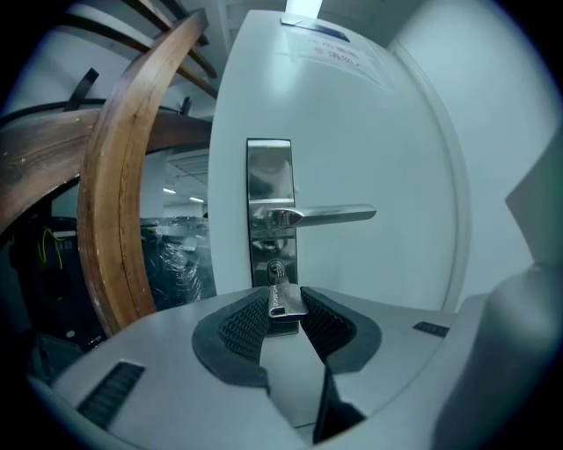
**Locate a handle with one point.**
<331, 214>

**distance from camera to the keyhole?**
Around 18.3 centimetres

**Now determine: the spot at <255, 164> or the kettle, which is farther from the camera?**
I can't spot any kettle.

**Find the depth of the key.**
Around 9.6 centimetres

